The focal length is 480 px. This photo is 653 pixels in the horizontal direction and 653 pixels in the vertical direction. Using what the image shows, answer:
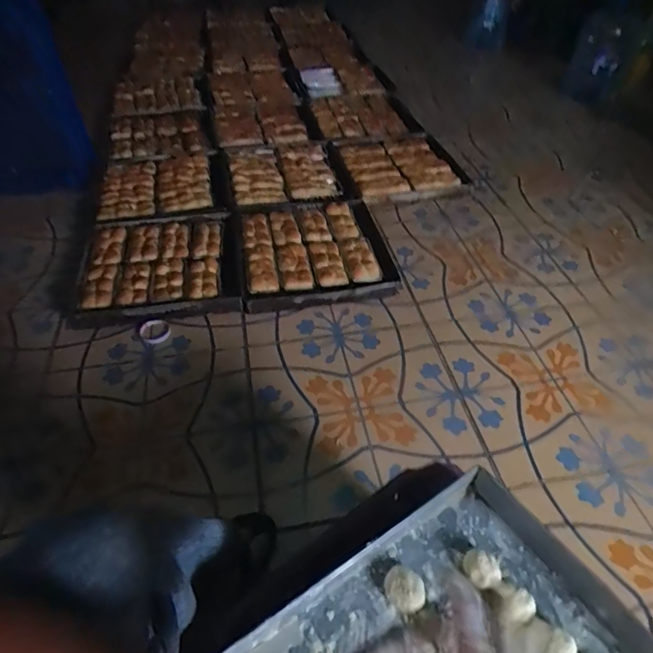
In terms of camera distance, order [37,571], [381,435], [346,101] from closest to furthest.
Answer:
[37,571], [381,435], [346,101]

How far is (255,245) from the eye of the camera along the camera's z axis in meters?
1.482

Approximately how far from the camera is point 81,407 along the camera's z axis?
1.171 m

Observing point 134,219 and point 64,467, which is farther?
point 134,219

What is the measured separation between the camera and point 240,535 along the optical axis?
904 mm

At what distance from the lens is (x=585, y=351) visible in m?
1.291

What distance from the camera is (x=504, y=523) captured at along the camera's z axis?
66.7cm

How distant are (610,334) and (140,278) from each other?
135.2 cm

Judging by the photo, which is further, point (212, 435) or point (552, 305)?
point (552, 305)

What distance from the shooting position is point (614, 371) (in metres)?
1.290

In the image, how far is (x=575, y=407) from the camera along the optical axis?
3.831ft

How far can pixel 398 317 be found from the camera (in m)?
1.357

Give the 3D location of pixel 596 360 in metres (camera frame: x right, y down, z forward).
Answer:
(0.725, 0.091, 1.289)

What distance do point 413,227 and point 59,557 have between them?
1.519 metres

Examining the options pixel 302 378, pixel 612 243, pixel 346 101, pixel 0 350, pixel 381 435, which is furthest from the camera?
pixel 346 101

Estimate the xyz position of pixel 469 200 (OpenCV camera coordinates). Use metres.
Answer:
(0.523, -0.463, 1.762)

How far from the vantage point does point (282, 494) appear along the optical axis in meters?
0.977

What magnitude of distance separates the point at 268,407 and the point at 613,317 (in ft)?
3.367

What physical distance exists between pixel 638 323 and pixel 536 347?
369mm

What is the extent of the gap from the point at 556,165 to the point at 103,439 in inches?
76.59

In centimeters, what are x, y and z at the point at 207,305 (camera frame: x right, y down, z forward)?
(-32.7, -5.9, 132.2)

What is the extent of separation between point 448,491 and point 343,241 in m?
0.990

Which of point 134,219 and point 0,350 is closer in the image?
point 0,350
